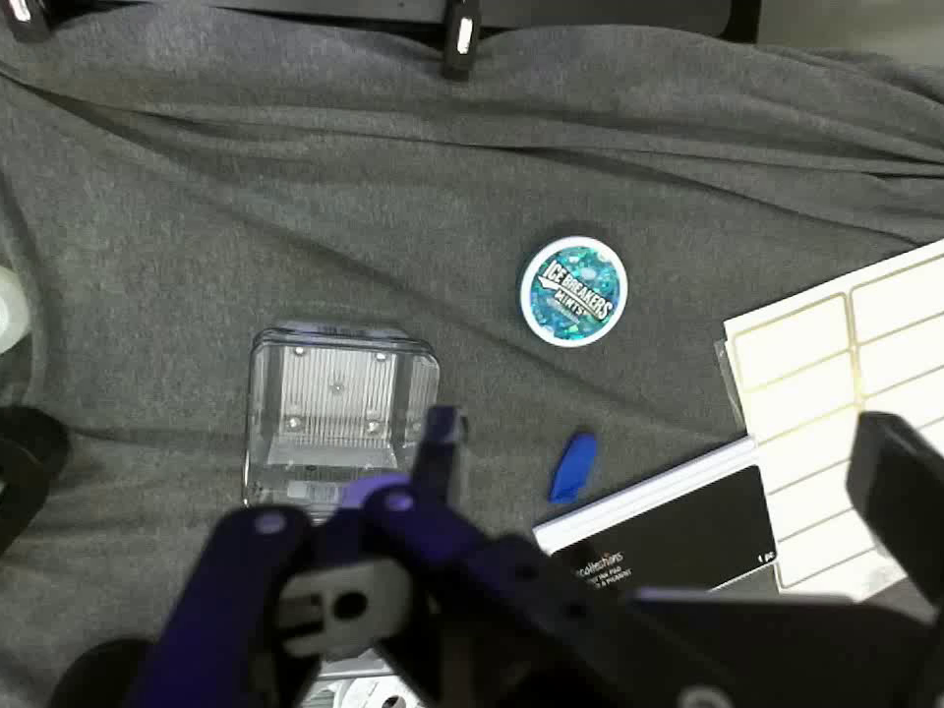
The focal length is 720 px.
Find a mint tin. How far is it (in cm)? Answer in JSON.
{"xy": [575, 291], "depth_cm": 49.8}
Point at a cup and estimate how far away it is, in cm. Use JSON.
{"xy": [99, 678], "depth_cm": 46.1}
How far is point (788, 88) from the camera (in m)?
0.497
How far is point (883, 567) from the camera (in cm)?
67.4
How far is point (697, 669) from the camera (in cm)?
7.3
